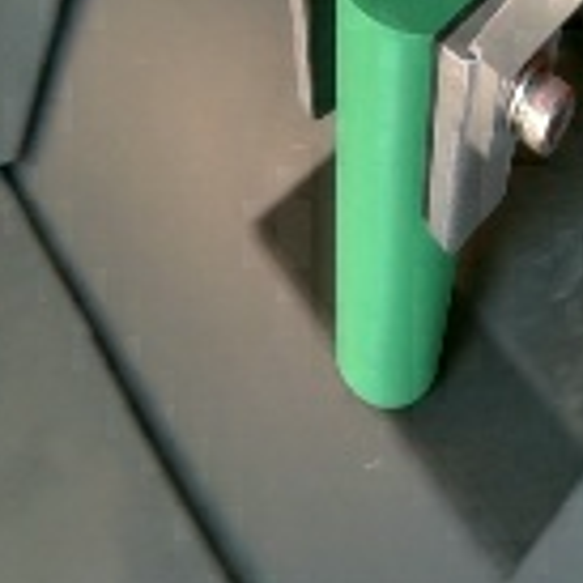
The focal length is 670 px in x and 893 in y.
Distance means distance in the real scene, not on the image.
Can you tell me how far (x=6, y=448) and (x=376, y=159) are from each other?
0.857ft

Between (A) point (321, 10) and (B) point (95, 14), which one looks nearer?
(A) point (321, 10)

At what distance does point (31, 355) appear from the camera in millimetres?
351

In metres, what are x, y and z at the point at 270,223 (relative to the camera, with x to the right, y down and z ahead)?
(-0.007, -0.018, 0.232)

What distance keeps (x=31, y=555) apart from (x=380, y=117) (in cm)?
25.6

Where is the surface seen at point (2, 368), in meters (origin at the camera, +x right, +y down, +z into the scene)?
(-0.144, 0.029, 0.350)

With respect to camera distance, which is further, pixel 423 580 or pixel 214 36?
pixel 214 36

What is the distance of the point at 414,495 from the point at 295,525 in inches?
2.39

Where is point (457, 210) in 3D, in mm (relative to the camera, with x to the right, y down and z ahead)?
(33, -12, 128)

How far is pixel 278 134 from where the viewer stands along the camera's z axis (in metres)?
0.270

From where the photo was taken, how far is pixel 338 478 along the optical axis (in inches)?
10.47

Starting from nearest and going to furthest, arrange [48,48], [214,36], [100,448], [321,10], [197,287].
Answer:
[321,10], [214,36], [197,287], [100,448], [48,48]

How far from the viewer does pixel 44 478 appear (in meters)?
0.326

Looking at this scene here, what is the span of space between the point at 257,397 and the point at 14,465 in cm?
12.6

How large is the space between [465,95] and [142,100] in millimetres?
238

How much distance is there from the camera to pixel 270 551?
0.293 metres

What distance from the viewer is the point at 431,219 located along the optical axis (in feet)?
0.448

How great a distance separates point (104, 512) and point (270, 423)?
8.9 centimetres

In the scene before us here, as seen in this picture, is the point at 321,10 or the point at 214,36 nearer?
the point at 321,10

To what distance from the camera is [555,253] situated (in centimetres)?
19.6

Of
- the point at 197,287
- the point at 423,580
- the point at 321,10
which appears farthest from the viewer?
the point at 197,287

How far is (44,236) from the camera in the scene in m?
0.382

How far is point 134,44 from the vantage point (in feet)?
1.054
